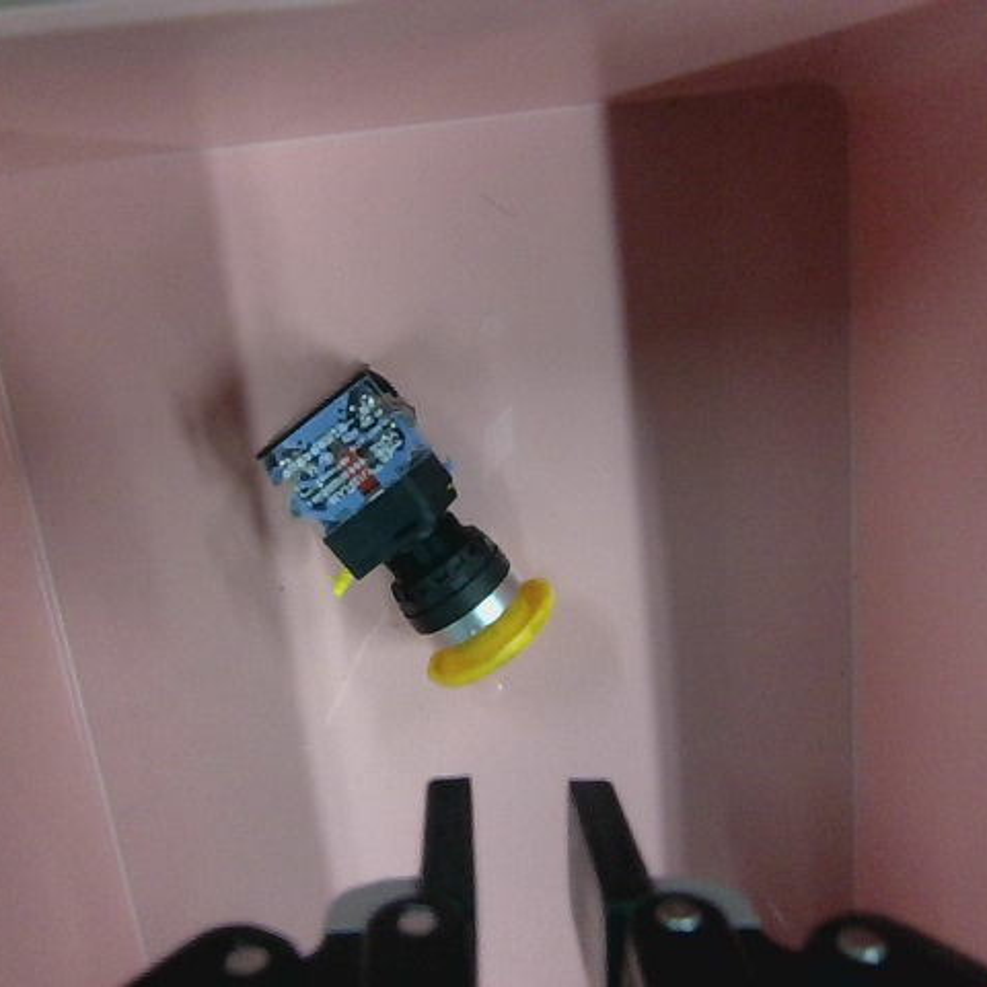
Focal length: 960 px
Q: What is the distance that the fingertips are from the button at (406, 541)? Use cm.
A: 8.1 cm
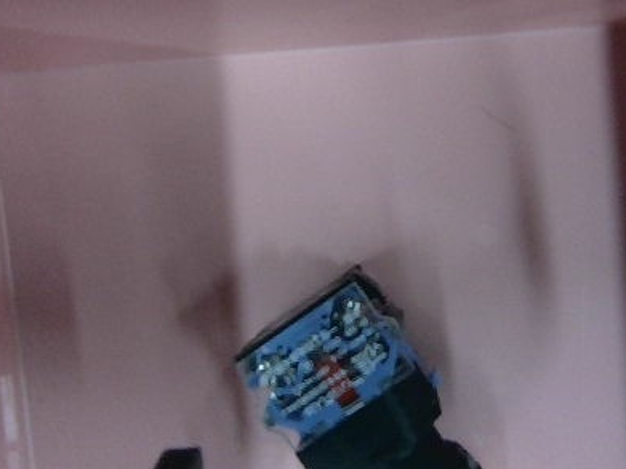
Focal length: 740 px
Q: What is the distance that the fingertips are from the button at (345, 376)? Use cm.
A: 2.5 cm
